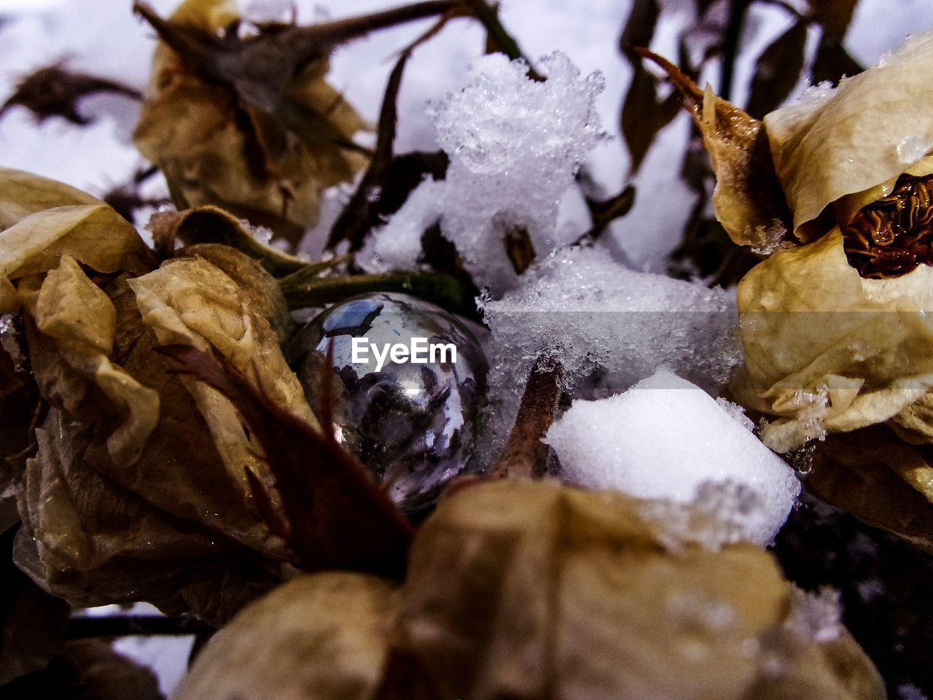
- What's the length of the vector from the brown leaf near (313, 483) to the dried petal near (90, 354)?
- 2.7 centimeters.
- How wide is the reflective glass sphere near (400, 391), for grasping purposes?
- 2.1 centimeters.
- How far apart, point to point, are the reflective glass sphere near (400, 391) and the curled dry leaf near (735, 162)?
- 4.1 centimeters.
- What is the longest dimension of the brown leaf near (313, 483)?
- 2.3 centimeters.
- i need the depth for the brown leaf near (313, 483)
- 7.1 centimeters.
